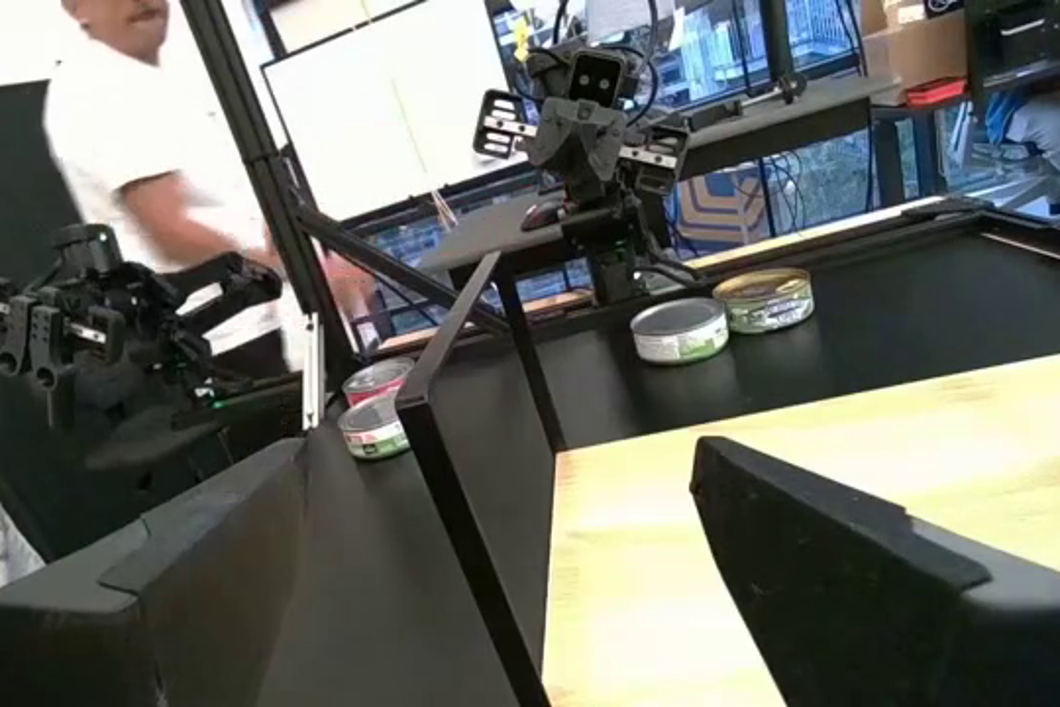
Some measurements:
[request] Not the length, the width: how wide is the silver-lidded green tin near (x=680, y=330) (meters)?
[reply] The silver-lidded green tin near (x=680, y=330) is approximately 0.079m in width.
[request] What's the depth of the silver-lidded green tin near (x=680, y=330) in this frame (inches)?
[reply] The silver-lidded green tin near (x=680, y=330) has a depth from the camera of 22.1in.
